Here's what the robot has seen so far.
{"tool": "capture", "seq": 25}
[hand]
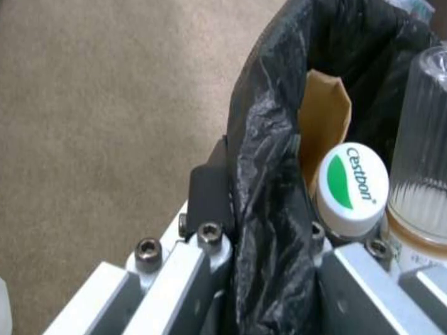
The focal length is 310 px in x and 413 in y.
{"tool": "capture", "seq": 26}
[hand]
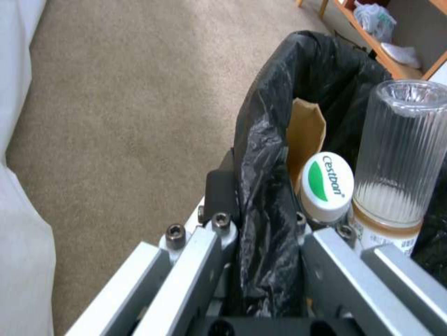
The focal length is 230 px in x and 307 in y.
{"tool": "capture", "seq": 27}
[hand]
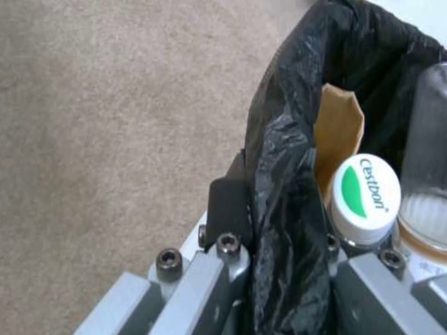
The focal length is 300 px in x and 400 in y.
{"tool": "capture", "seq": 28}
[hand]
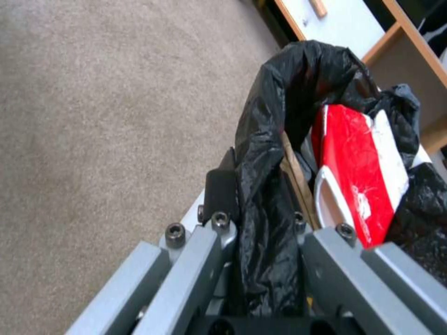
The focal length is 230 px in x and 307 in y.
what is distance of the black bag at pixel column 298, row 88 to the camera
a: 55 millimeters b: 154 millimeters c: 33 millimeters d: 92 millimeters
b
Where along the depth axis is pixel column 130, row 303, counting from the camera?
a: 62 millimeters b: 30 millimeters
a
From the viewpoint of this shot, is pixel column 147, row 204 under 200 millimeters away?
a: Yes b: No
b
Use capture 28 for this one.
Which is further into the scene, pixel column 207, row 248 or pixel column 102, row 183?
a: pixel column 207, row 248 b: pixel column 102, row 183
b
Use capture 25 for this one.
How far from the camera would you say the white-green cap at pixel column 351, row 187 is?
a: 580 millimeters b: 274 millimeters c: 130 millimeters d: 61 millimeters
c
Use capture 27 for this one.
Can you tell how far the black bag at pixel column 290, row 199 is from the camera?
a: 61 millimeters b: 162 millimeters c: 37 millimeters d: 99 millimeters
d
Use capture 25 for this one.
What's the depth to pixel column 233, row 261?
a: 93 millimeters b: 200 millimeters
a
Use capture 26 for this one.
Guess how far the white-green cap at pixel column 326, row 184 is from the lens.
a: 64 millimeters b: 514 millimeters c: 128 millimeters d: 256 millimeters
c
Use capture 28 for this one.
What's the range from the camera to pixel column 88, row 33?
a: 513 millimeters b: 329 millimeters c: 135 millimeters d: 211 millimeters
a
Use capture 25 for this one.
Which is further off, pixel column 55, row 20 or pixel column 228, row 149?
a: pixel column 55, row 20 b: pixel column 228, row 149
a
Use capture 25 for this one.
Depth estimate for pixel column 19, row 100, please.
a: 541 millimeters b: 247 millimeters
a
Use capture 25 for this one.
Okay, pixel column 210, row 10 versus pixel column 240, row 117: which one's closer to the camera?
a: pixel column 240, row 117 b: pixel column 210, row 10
a
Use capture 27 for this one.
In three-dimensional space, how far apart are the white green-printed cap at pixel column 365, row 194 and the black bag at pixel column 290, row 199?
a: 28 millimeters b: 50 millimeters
b
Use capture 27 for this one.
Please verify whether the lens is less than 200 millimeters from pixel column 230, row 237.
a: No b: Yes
b
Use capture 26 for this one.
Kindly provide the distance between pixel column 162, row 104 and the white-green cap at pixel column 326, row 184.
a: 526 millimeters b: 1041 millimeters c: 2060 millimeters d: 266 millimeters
a
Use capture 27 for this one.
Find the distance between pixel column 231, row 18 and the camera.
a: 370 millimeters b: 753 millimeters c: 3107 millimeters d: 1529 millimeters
b
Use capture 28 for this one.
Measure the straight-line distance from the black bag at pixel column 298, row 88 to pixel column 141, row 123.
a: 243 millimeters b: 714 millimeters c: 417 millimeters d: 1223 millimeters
c
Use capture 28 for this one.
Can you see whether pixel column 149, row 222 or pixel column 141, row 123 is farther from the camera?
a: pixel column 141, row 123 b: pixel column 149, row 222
a
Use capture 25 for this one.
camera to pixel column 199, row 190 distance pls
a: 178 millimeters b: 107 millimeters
b
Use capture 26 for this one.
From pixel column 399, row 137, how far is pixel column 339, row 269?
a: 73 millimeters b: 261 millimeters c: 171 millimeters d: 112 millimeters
d
